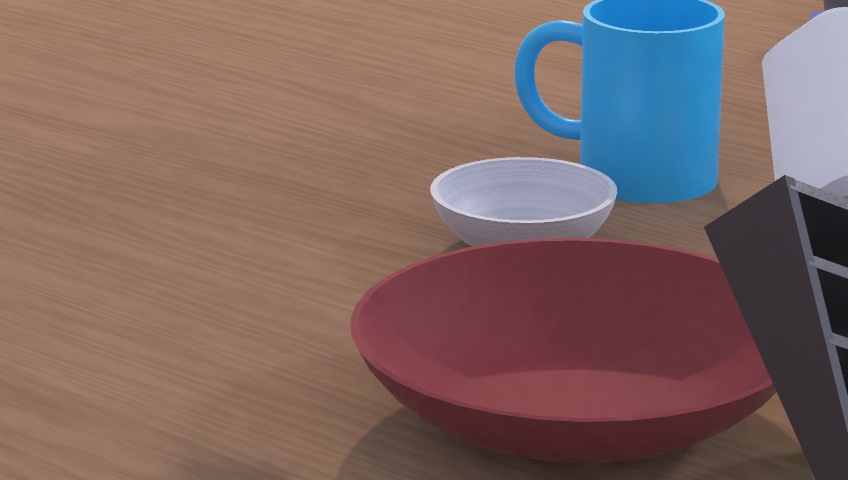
[request] How far off is pixel (462, 193) from the mug at (640, 94)?
A) 0.1 feet
B) 0.2 feet
C) 0.3 feet
[reply] C
[request] Is the mug at (640, 94) more distant from the camera than 9 feet?
A) Yes
B) No
[reply] B
[request] How far from the camera would you say the bowl at (522, 200) is?
A) 1.3 feet
B) 2.3 feet
C) 4.0 feet
[reply] C
[request] Work out whether pixel (18, 43) or pixel (712, 107) is the more distant one.
A) pixel (712, 107)
B) pixel (18, 43)
[reply] B
[request] Estimate the real-world distance between pixel (18, 43) and pixel (660, 121).
A) 2.9 feet
B) 1.4 feet
C) 0.7 feet
D) 0.3 feet
[reply] B
[request] What's the camera depth reading for pixel (660, 121)?
A) 1.8 feet
B) 6.0 feet
C) 4.0 feet
D) 2.7 feet
[reply] C
